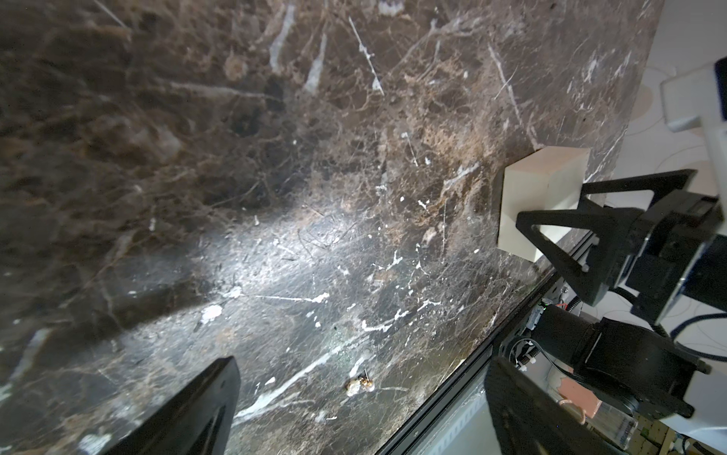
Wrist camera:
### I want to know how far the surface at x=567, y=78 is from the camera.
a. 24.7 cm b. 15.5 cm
a. 24.7 cm

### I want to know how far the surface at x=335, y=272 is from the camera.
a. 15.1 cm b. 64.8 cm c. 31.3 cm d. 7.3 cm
a. 15.1 cm

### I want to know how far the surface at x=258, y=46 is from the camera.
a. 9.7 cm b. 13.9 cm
a. 9.7 cm

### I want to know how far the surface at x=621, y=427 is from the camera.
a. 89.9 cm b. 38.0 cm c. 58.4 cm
c. 58.4 cm

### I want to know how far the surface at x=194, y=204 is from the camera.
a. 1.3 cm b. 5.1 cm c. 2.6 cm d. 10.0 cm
d. 10.0 cm

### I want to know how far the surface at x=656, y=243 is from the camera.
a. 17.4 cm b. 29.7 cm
a. 17.4 cm

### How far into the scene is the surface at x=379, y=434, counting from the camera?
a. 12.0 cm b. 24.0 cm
b. 24.0 cm

